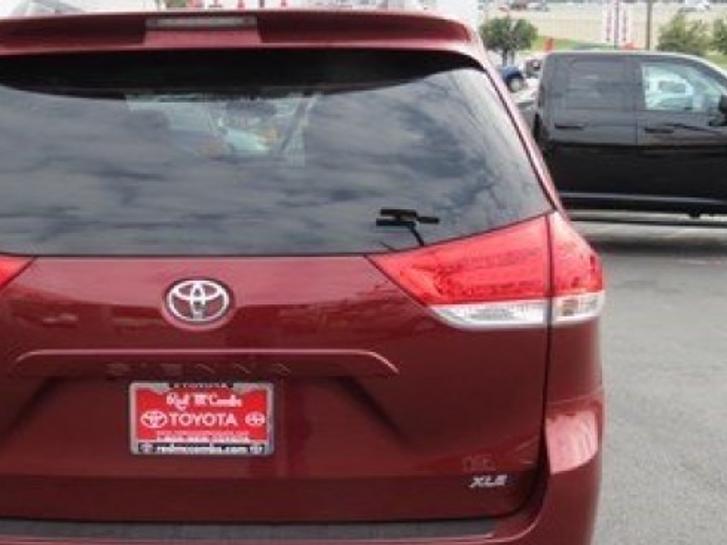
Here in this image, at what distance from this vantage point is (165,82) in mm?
2652

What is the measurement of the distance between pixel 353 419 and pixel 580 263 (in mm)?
647

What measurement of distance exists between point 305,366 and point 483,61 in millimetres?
976

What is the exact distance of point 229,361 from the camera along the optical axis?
2.44m

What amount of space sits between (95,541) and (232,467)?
0.36 meters

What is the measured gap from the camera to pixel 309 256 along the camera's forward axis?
2.48 m

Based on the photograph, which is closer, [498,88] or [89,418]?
[89,418]

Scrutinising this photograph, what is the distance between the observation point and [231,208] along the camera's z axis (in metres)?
2.51

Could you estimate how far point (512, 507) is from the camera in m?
2.65

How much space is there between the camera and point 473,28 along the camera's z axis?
3.08m

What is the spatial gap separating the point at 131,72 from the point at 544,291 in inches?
44.0

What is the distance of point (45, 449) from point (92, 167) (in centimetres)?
66

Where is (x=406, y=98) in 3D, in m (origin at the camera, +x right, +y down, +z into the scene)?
(0.10, -0.42, 2.72)

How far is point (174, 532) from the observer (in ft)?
8.25

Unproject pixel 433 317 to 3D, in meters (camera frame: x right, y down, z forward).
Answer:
(0.15, 0.10, 2.51)

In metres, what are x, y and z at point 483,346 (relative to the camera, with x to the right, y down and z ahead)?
(0.27, 0.17, 2.55)

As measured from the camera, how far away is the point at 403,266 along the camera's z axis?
2.50m

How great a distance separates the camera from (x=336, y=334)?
2.47 meters

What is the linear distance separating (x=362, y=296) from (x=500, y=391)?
40 cm
